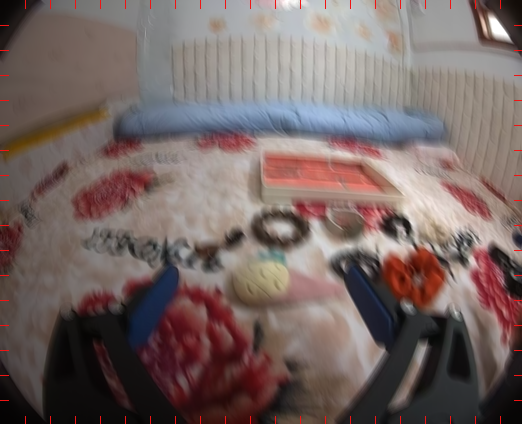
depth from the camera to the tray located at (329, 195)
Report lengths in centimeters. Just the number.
38.7
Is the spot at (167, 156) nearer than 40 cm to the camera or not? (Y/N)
N
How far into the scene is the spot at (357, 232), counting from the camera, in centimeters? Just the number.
30.3
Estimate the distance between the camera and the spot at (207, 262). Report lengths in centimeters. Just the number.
25.8
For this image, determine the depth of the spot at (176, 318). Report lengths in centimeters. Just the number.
17.6
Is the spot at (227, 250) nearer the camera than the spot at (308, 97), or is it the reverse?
spot at (227, 250)
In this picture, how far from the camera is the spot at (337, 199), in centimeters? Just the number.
39.1
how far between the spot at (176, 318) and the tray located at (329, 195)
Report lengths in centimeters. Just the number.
34.1
